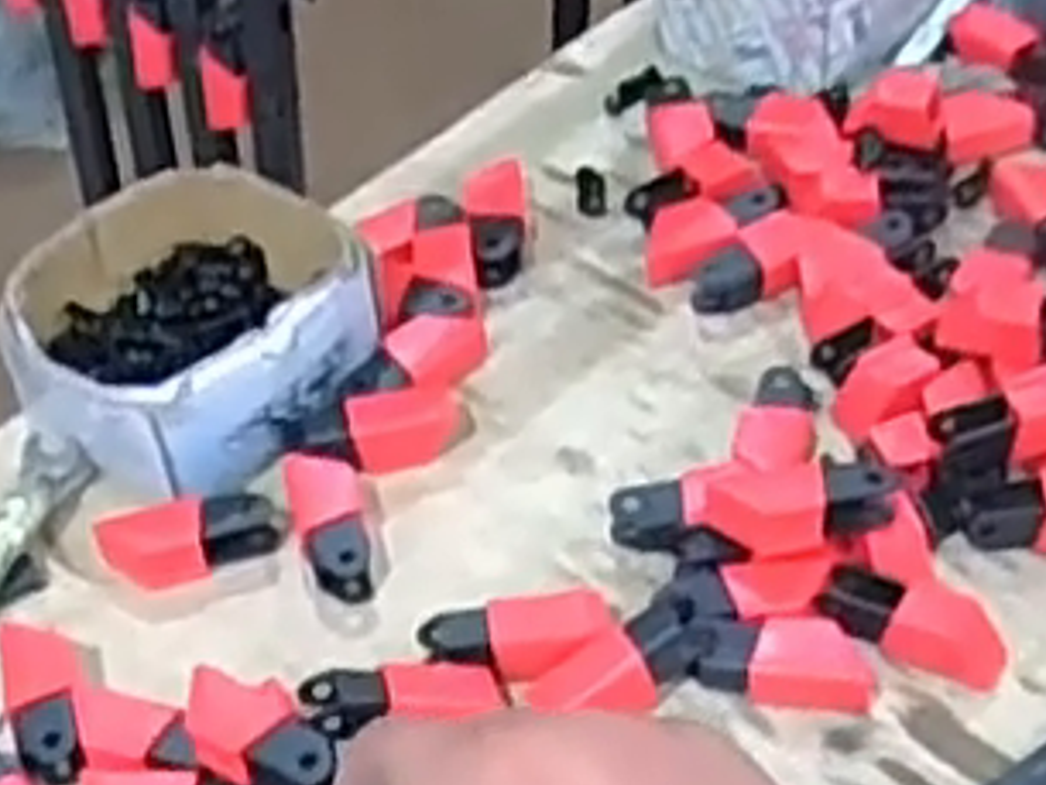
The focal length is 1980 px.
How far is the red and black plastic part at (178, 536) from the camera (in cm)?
97.1
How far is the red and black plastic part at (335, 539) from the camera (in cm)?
98.2
